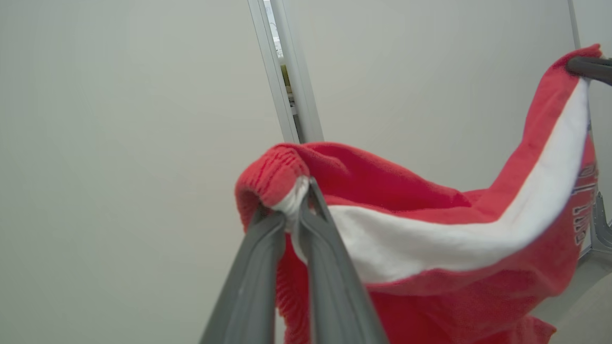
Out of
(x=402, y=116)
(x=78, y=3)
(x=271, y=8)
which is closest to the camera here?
(x=78, y=3)

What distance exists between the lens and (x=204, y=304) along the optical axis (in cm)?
46.3

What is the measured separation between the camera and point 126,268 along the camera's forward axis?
41.5 cm

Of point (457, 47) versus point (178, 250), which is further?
point (457, 47)

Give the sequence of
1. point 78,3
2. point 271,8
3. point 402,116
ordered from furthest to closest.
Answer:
point 402,116, point 271,8, point 78,3

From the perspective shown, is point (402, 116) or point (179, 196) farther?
point (402, 116)

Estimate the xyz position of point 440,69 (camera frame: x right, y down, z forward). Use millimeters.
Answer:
(344, -264, 667)

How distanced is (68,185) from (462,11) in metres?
0.96

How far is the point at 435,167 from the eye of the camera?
2.236 feet

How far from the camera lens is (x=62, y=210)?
1.242 ft

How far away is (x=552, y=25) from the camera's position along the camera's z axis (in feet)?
2.58

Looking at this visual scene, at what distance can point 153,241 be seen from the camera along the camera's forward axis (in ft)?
1.41

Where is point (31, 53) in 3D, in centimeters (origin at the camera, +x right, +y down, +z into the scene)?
(-41.5, -18.1, 35.6)

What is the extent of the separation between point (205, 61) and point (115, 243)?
1.156ft

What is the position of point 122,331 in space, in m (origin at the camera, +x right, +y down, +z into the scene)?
(-0.320, 0.279, 0.410)

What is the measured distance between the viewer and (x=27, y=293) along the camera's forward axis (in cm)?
35.8

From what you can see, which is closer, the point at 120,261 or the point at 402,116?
the point at 120,261

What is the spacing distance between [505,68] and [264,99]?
0.73m

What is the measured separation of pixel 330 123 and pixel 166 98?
32.2 cm

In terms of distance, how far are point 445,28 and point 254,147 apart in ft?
1.92

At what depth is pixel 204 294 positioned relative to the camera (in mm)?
463

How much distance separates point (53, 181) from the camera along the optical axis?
0.37 m

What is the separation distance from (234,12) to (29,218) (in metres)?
0.48
